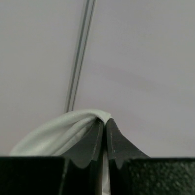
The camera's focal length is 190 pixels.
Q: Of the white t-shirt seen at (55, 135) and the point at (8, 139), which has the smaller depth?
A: The white t-shirt seen at (55, 135).
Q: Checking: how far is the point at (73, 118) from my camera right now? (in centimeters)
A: 15.8 centimeters.
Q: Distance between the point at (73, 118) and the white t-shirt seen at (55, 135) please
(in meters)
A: 0.030 meters.
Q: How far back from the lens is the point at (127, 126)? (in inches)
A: 30.6 inches.
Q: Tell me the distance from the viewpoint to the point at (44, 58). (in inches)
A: 28.5 inches.
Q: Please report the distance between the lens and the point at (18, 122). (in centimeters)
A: 87.2 centimeters.
